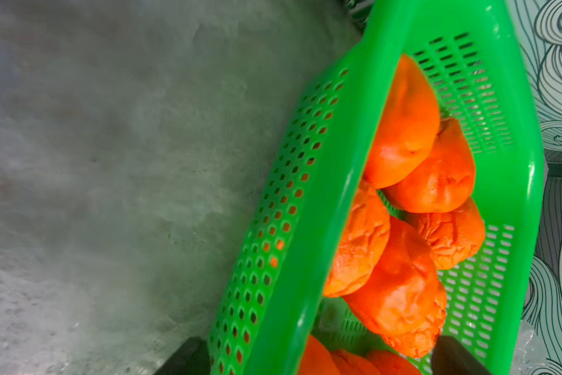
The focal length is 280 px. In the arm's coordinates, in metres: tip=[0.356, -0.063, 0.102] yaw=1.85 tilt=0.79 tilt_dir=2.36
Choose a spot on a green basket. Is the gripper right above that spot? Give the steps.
Green basket: at (439, 18)
Going straight down, the gripper lands at: (250, 288)
Error right in the picture ≈ 0.091 m
Error up in the picture ≈ 0.126 m
Picture right, in the arm's axes = (cos(yaw), sin(yaw)) = (cos(1.85), sin(1.85)) = (-0.276, 0.961)
Picture up, in the arm's axes = (-sin(yaw), cos(yaw)) = (-0.961, -0.276)
Move = error right × picture right + error up × picture up = 0.091 × (-0.276, 0.961) + 0.126 × (-0.961, -0.276) = (-0.146, 0.053) m
Goal = tip + move = (0.356, -0.063) + (-0.146, 0.053) = (0.210, -0.010) m
Length of the move = √((-0.146)² + 0.053²) = 0.155 m
Lined up (within 0.02 m)? 0.155 ≥ 0.02, so no
